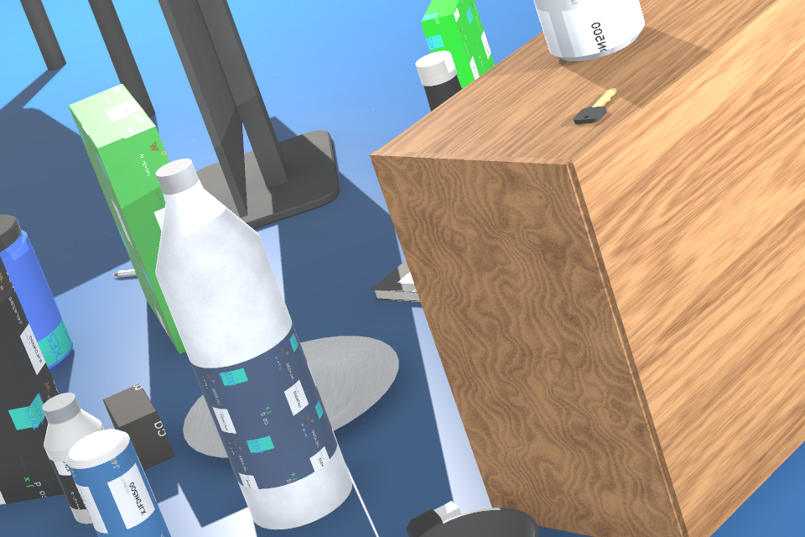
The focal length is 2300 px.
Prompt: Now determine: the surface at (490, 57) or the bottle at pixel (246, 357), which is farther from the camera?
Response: The surface at (490, 57) is deeper.

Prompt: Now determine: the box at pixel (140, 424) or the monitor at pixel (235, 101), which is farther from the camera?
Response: The monitor is deeper.

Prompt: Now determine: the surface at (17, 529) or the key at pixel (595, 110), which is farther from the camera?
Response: The surface at (17, 529) is deeper.

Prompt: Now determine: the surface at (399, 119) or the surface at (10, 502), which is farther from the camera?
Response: The surface at (399, 119) is deeper.

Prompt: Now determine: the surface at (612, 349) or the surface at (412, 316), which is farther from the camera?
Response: The surface at (412, 316) is deeper.

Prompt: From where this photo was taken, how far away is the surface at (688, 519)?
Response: Close to 1.65 meters.

